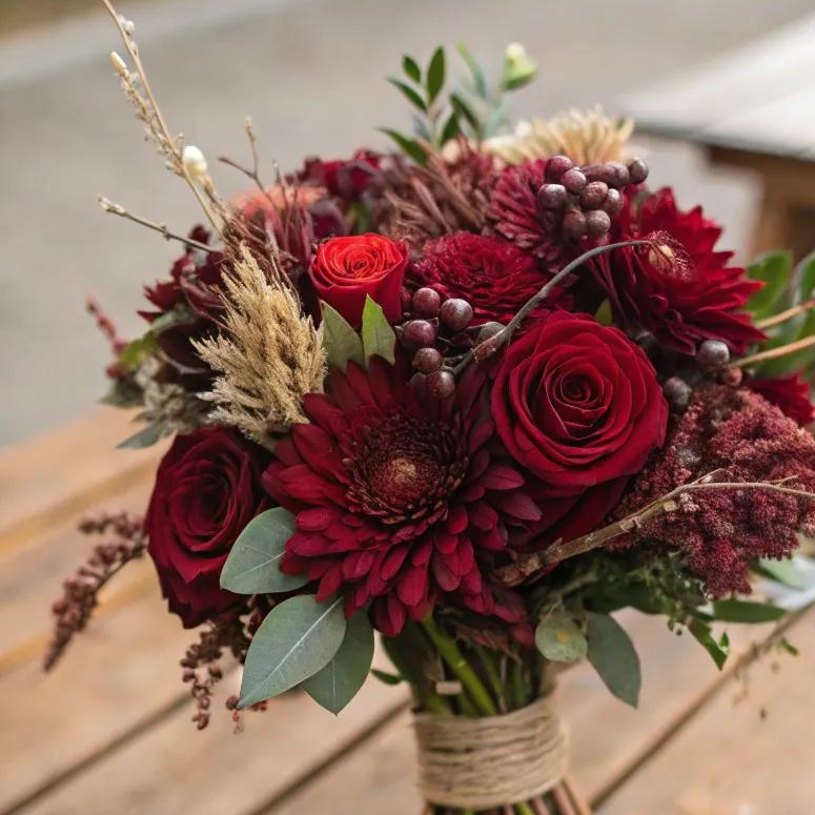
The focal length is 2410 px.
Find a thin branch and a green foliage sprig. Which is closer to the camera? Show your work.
Thin branch: pixel (647, 516), depth ≈ 83.7 cm
Green foliage sprig: pixel (456, 99), depth ≈ 95.3 cm
Compare the depths: 83.7 < 95.3
Closer: thin branch
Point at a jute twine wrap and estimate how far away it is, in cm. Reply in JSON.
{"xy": [490, 756], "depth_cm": 93.6}
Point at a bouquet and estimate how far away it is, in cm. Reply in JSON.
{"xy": [469, 497], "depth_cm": 83.3}
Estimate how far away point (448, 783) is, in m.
0.94
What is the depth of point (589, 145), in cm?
91.9
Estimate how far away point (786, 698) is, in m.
1.21
